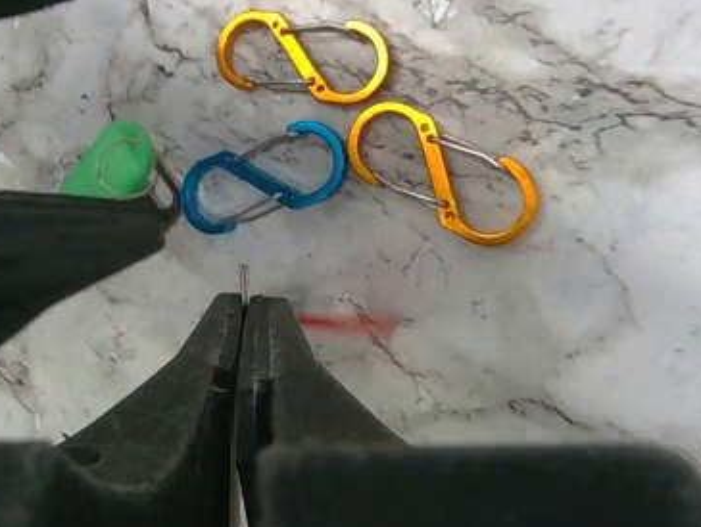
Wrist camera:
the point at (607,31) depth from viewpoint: 178 millimetres
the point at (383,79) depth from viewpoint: 192 millimetres
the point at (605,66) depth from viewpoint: 179 millimetres
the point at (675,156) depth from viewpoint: 175 millimetres
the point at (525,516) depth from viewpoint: 34 millimetres
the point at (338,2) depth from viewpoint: 201 millimetres
